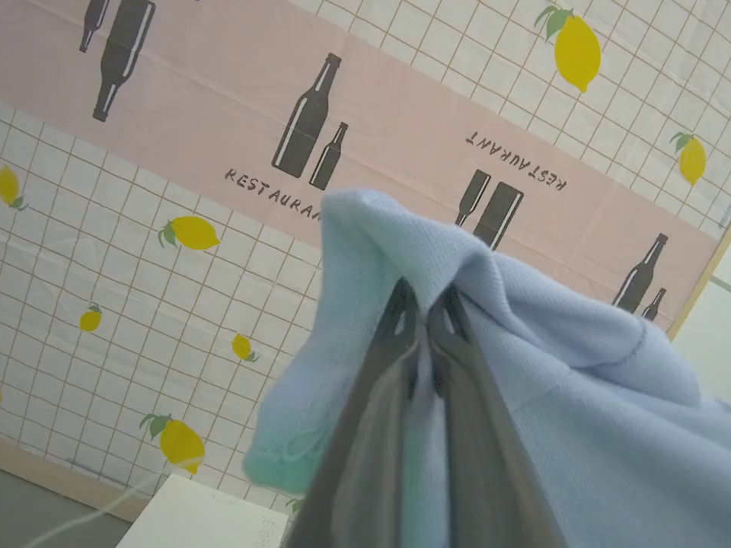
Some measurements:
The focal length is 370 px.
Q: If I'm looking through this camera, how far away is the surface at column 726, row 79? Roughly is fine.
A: The range from the camera to the surface at column 726, row 79 is 55 cm.
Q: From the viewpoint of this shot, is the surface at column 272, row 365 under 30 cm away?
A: No
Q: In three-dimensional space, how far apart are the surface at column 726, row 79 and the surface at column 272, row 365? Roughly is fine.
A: The straight-line distance between the surface at column 726, row 79 and the surface at column 272, row 365 is 93 cm.
